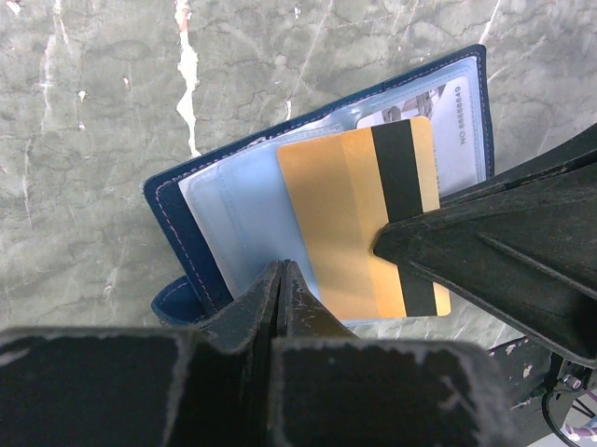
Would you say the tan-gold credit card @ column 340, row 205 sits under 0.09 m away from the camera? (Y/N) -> N
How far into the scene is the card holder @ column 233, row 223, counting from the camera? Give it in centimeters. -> The camera sees the card holder @ column 233, row 223 at a depth of 13.5 cm.
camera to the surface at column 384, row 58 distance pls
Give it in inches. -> The surface at column 384, row 58 appears at a camera distance of 5.8 in.
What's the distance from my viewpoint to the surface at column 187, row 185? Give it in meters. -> Along the camera's viewing axis, the surface at column 187, row 185 is 0.126 m out.
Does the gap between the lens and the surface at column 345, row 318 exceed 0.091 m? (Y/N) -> Y
